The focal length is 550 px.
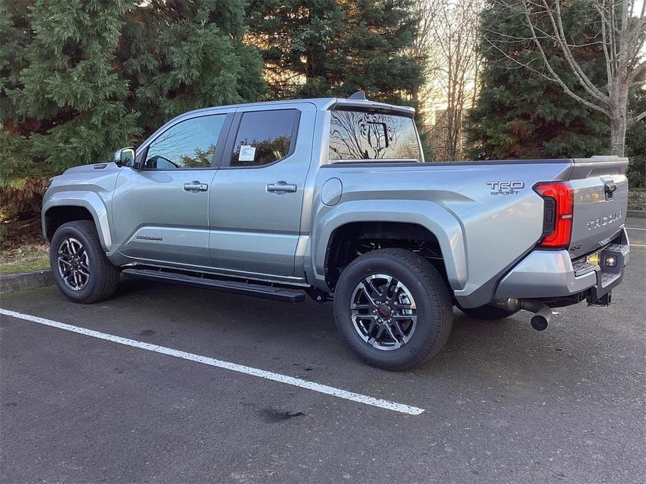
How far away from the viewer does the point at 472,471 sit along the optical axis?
2.71 m

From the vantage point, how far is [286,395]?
3.58 meters

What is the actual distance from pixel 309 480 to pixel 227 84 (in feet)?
23.2

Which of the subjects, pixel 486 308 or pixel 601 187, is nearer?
pixel 601 187

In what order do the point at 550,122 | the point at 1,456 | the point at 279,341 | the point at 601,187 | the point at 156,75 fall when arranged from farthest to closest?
the point at 550,122, the point at 156,75, the point at 279,341, the point at 601,187, the point at 1,456

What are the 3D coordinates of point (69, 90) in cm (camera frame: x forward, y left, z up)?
(758, 351, 210)

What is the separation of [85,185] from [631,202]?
48.3 feet

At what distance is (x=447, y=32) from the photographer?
22.2 meters

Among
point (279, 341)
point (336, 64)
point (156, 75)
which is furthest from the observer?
point (336, 64)

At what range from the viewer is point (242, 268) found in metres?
4.67

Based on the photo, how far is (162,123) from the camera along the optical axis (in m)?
9.02

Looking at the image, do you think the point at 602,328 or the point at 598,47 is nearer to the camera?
the point at 602,328

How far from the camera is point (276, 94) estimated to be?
13.4m

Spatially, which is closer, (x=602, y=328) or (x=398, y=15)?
(x=602, y=328)

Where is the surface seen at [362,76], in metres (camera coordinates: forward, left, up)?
(12.89, -0.94, 3.90)

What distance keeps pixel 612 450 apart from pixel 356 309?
182 centimetres

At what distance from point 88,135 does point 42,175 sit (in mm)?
1048

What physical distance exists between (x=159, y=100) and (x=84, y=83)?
4.10ft

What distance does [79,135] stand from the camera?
8.04 m

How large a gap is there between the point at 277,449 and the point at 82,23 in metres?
7.00

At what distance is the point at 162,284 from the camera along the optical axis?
6.67 meters

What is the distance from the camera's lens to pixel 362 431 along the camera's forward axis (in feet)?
10.2

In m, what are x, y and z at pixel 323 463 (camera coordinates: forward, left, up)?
(2.79, 0.00, -1.13)
